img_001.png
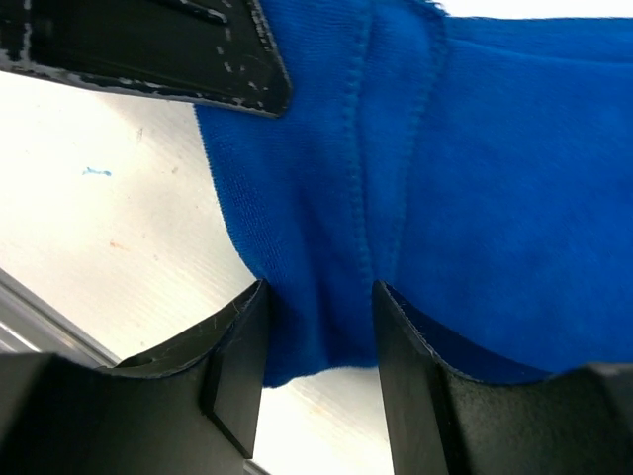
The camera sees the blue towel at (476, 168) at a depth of 0.152 m.
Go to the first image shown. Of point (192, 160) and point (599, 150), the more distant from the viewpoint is point (192, 160).
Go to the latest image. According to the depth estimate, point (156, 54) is 0.102 m from the camera.
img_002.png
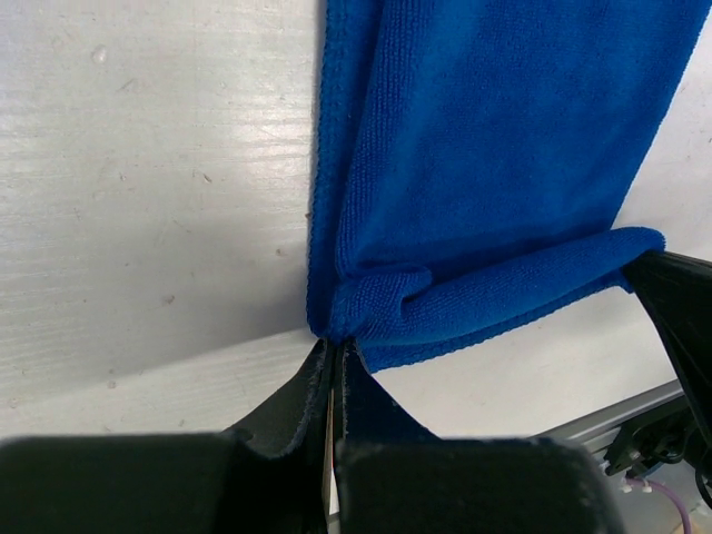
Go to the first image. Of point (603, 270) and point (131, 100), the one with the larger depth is point (131, 100).
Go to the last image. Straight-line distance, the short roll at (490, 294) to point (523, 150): 0.053 m.
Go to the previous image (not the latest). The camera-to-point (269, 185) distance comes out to 0.147 m.
